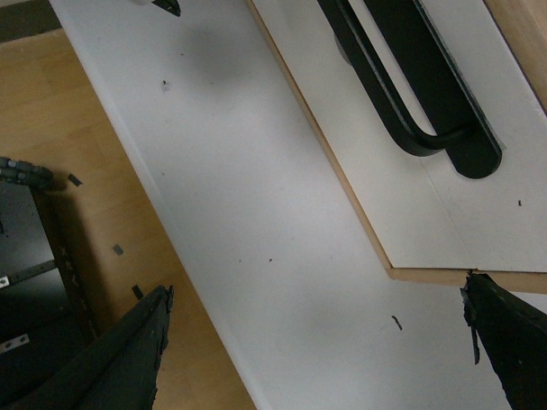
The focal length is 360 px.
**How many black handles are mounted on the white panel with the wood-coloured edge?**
There is one black handle on the panel.

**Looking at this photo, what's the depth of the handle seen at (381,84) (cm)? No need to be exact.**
18

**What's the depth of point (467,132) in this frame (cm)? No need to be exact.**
17

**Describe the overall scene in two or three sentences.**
The camera looks down at a pale surface with a few small dark specks on it, beside a white panel with a wood-coloured edge. Dark gripper fingers reach in from the bottom of the view. On the left is a tan, wood-look surface with dark scraps and some black equipment.

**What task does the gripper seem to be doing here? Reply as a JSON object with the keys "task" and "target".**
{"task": "approaching a panel, possibly to open or move it", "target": "white panel"}

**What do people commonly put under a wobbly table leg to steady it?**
A folded piece of paper or cardboard

